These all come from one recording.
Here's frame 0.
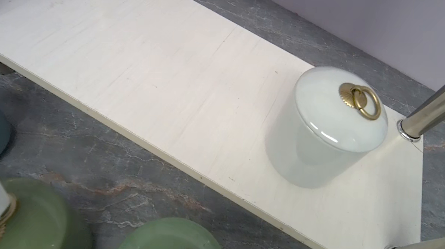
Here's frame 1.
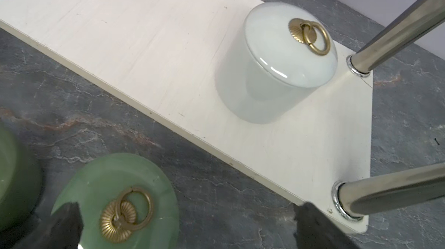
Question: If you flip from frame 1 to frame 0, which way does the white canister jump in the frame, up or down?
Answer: down

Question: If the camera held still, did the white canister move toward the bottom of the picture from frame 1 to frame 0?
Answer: yes

